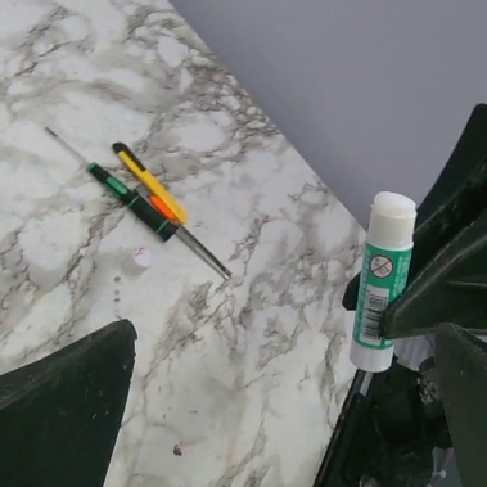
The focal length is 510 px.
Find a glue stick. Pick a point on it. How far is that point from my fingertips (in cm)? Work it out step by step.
Where the fingertips would meet: at (283, 334), depth ≈ 14.9 cm
Glue stick: at (388, 244), depth ≈ 19.9 cm
Ahead = object depth - fingertip depth = 19.9 - 14.9 = 5.0 cm
Right of the fingertips ≈ 3.9 cm
Down from the fingertips ≈ -2.9 cm
Distance = √(ahead² + right² + down²) = √(5.0² + 3.9² + (-2.9)²) = 7.0 cm
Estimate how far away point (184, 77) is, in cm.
62.7
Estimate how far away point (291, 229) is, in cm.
64.6
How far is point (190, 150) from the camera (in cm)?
57.9
